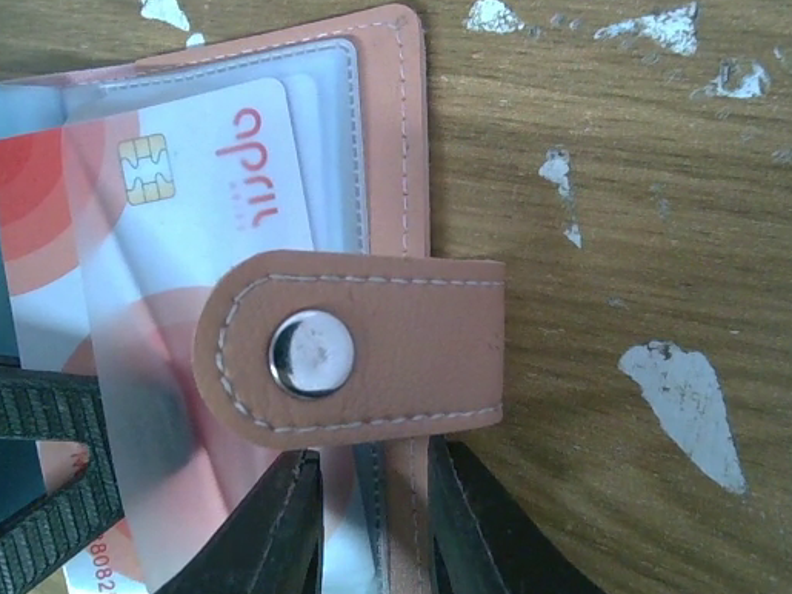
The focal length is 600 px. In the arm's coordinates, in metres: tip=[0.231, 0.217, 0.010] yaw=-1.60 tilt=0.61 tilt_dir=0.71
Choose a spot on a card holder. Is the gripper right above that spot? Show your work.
Card holder: pixel (397, 116)
Where the gripper would land: (384, 471)
Error right in the picture ≈ 0.003 m
Error up in the picture ≈ 0.058 m
Picture right, in the arm's axes = (cos(yaw), sin(yaw)) = (cos(-1.60), sin(-1.60)) = (-0.029, -1.000)
Picture up, in the arm's axes = (-sin(yaw), cos(yaw)) = (1.000, -0.029)
Move = error right × picture right + error up × picture up = 0.003 × (-0.029, -1.000) + 0.058 × (1.000, -0.029) = (0.058, -0.005) m
New position = tip + move = (0.231, 0.217) + (0.058, -0.005) = (0.289, 0.212) m
Length of the move = √(0.058² + (-0.005)²) = 0.058 m
Lined up (within 0.02 m)? 0.058 ≥ 0.02, so no
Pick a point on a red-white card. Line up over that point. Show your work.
Red-white card: pixel (188, 200)
Where the gripper would land: (384, 471)
Error right in the picture ≈ -0.032 m
Error up in the picture ≈ 0.045 m
Picture right, in the arm's axes = (cos(yaw), sin(yaw)) = (cos(-1.60), sin(-1.60)) = (-0.029, -1.000)
Picture up, in the arm's axes = (-sin(yaw), cos(yaw)) = (1.000, -0.029)
Move = error right × picture right + error up × picture up = -0.032 × (-0.029, -1.000) + 0.045 × (1.000, -0.029) = (0.046, 0.031) m
New position = tip + move = (0.231, 0.217) + (0.046, 0.031) = (0.277, 0.248) m
Length of the move = √(0.046² + 0.031²) = 0.055 m
Lined up before the move (within 0.02 m)? 0.055 ≥ 0.02, so no
